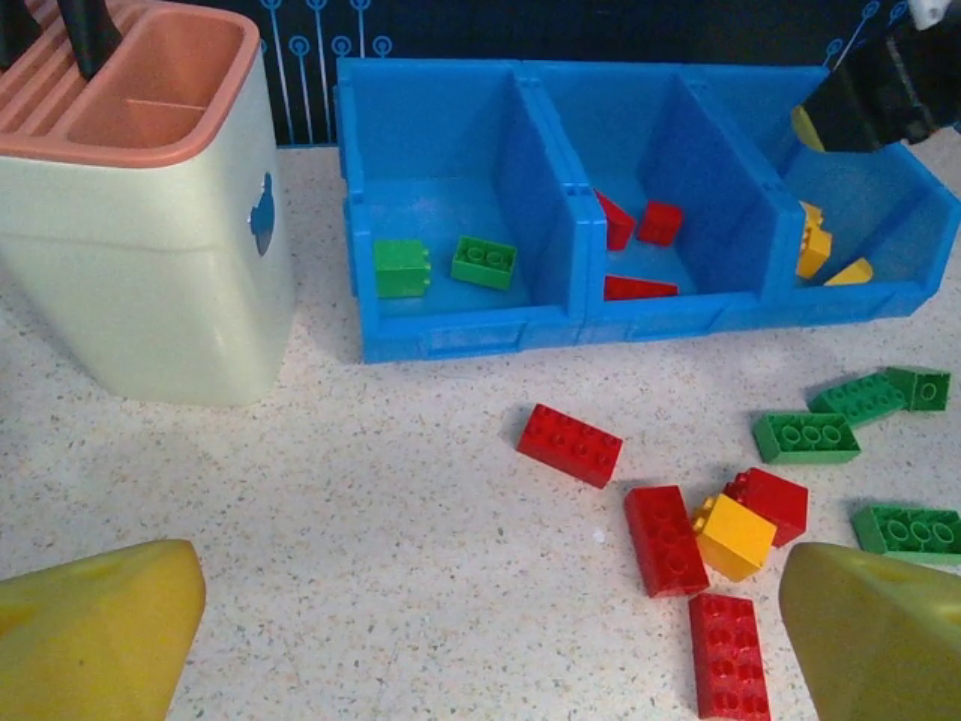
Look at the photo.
### Toward the blue tray @ (496, 150), how far does the red studded plastic brick @ (572, 446) need to go in each camera direction: left/right, up/down, forward/back? Answer in cm.
4.7 centimeters to the left; 24.7 centimeters up; 14.4 centimeters forward

### Is the red studded plastic brick @ (572, 446) too wide for the fingers, given they open to 6.9 centimeters? Answer yes or no.
no

